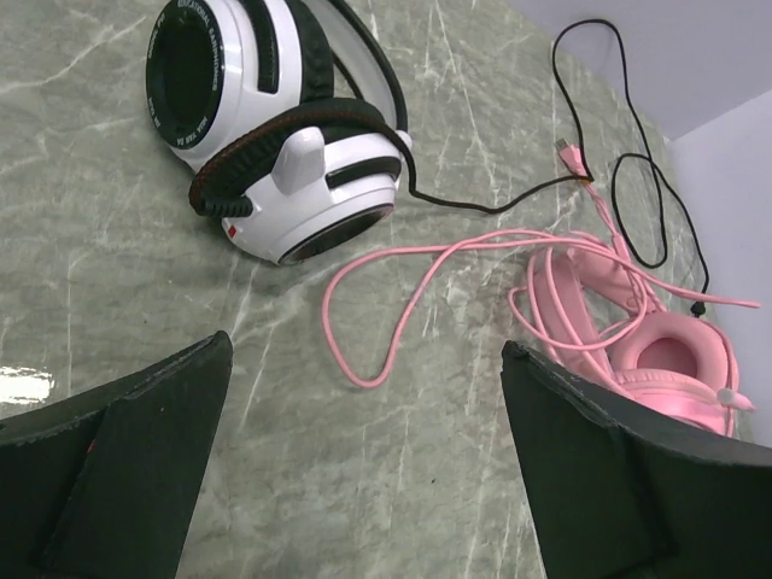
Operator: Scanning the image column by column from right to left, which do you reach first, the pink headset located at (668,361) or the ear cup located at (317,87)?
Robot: The pink headset
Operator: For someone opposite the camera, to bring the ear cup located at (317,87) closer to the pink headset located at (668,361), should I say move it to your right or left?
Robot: Left
